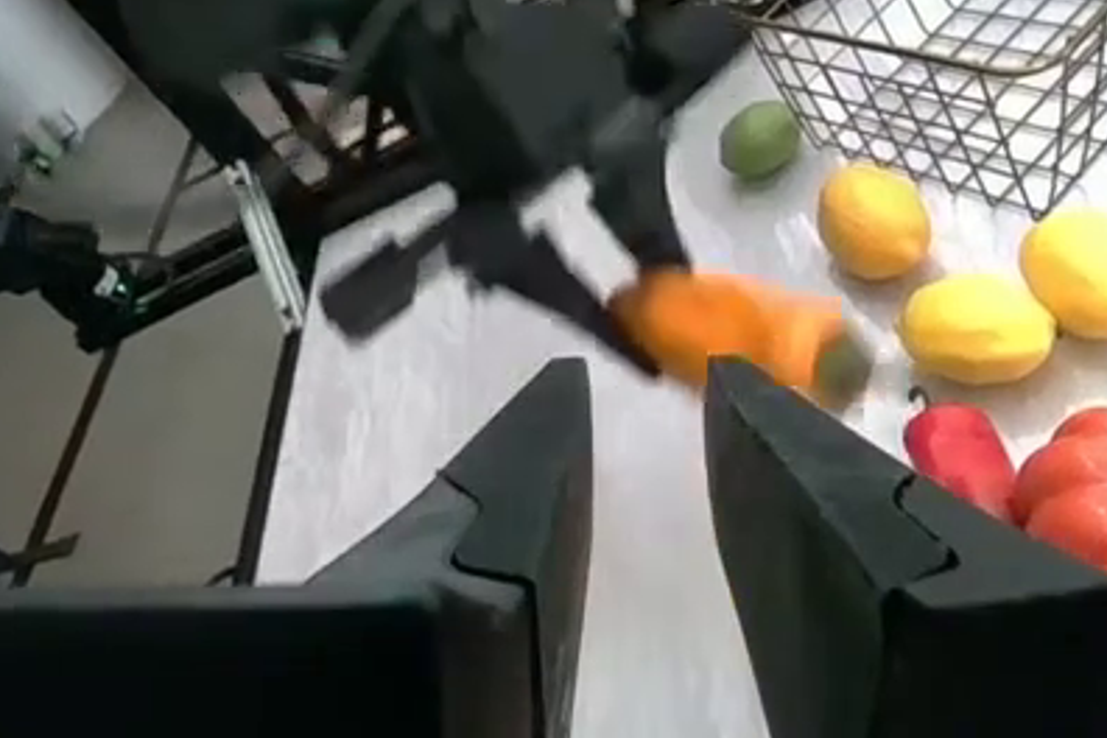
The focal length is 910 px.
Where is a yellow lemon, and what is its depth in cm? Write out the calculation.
Location: (977, 328)
Opposite edges: (977, 275), (977, 384)
Size in the image = 384 - 275 = 109 px
True size ≈ 5.0 cm
Depth = focal length · true size / size in the image = 910 · 5.0 / 109 = 41.7 cm
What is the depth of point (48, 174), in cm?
405.0
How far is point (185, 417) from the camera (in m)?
2.318
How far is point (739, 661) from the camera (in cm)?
39.9
